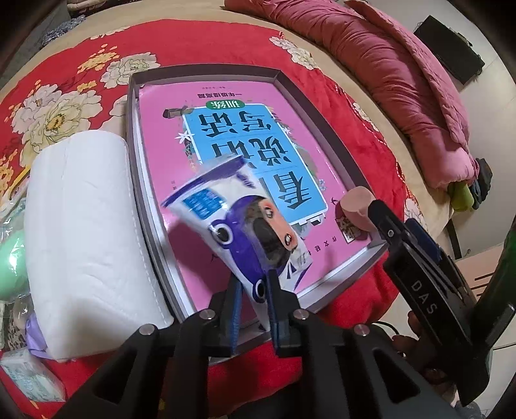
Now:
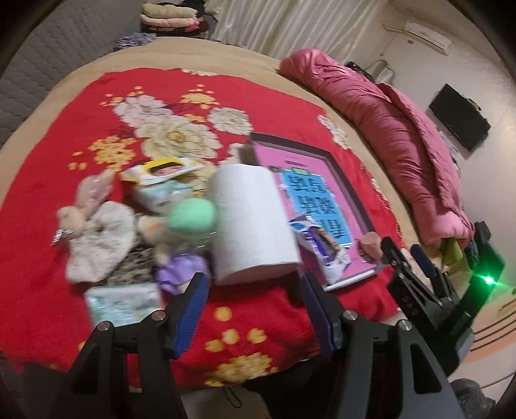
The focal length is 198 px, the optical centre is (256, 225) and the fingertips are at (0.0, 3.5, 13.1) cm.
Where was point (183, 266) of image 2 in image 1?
[32, 329]
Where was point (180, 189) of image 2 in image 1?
[16, 216]
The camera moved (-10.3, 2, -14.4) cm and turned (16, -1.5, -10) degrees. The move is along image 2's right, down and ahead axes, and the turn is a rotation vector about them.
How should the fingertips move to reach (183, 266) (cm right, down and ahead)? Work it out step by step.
In image 1: (32, 329)
Lens distortion: too large to triangulate
Depth by eye ≈ 18.6 cm
Right of the camera ≈ -7.3 cm
Down from the camera ≈ 4.1 cm
From the fingertips = (right, down, depth) − fingertips = (-7.3, 4.1, 18.6) − (0.0, 3.5, 13.1) = (-7.3, 0.6, 5.5) cm
Between the fingers? no
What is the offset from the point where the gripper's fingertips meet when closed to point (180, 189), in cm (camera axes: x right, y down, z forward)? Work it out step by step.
In image 1: (16, 216)
Lens distortion: too large to triangulate
Depth by eye ≈ 21.2 cm
Right of the camera ≈ -8.7 cm
Down from the camera ≈ -4.1 cm
From the fingertips = (right, down, depth) − fingertips = (-8.7, -4.1, 21.2) − (0.0, 3.5, 13.1) = (-8.7, -7.6, 8.1) cm
Between the fingers? no
